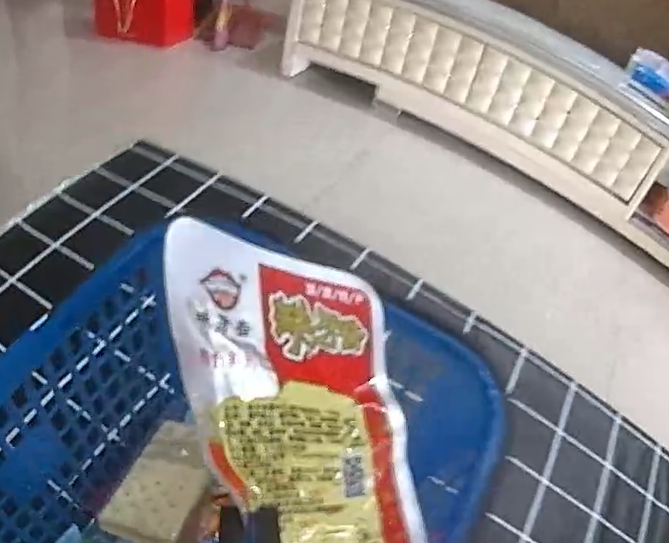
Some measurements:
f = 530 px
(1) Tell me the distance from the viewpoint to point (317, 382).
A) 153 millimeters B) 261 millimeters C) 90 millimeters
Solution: A
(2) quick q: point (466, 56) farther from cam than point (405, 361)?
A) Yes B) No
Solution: A
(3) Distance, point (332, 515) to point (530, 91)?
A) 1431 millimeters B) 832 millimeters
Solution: A
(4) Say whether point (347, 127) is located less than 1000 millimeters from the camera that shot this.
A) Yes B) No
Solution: B
